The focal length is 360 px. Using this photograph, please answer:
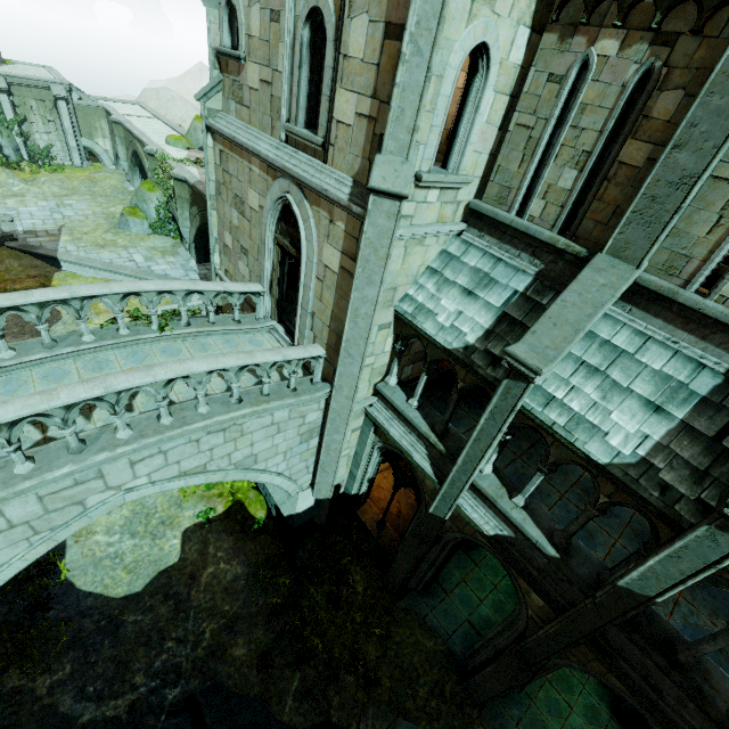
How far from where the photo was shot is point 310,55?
7.09m

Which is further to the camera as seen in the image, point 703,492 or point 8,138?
point 8,138

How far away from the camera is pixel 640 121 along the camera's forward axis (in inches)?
213

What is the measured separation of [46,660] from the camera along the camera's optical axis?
872 centimetres

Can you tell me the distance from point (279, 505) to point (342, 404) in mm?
4636

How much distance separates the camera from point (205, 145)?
1061 centimetres

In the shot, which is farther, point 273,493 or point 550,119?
point 273,493

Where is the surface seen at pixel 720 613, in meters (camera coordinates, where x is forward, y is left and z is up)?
(7.61, -7.43, -5.20)

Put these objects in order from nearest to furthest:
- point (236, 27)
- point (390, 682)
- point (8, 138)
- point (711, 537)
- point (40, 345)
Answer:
point (711, 537)
point (40, 345)
point (236, 27)
point (390, 682)
point (8, 138)

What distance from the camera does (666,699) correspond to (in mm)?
6051

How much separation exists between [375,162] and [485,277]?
320 cm

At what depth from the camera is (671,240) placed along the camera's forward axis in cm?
550

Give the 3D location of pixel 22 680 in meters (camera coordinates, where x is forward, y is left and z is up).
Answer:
(8.34, 7.84, -7.24)

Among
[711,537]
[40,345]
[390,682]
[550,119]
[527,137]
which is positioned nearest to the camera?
[711,537]

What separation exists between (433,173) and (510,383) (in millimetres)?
4003

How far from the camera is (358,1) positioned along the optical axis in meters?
5.67

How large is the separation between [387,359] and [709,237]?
6.35 meters

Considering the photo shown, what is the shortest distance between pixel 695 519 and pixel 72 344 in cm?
1146

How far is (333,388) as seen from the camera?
8633mm

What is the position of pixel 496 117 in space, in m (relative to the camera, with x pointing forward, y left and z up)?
(6.84, -2.47, 4.63)

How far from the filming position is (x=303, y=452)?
10.2 m

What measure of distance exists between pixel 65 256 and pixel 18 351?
17.5 metres

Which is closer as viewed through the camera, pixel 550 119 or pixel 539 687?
pixel 550 119
